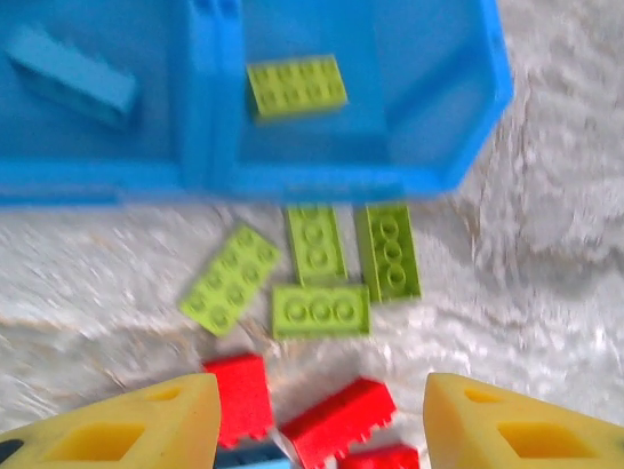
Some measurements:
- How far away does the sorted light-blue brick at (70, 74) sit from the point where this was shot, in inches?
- 9.2 inches
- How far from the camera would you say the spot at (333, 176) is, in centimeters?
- 25.1 centimeters
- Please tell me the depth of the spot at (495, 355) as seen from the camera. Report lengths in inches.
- 13.0 inches
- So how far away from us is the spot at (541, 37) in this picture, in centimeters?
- 41.4 centimeters
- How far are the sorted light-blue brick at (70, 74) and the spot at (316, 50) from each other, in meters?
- 0.166 meters
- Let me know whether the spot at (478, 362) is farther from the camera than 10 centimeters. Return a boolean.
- true
